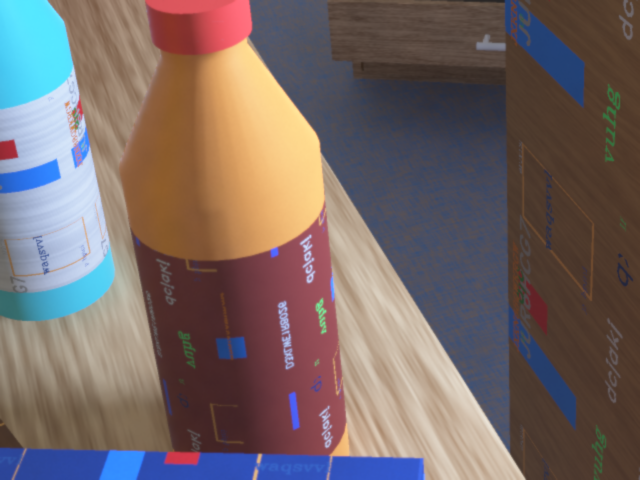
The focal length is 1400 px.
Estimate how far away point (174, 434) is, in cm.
48.3
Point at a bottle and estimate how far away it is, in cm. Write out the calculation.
Location: (232, 244)
Endpoints: (132, 239), (326, 220)
Size in pixels = sqrt((326 - 132)^2 + (239 - 220)^2) = 195 px
True size: about 6.1 cm
Distance = focal length * true size / size in pixels = 1400 * 6.1 / 195 = 43.8 cm
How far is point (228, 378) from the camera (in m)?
0.449
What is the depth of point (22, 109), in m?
0.536
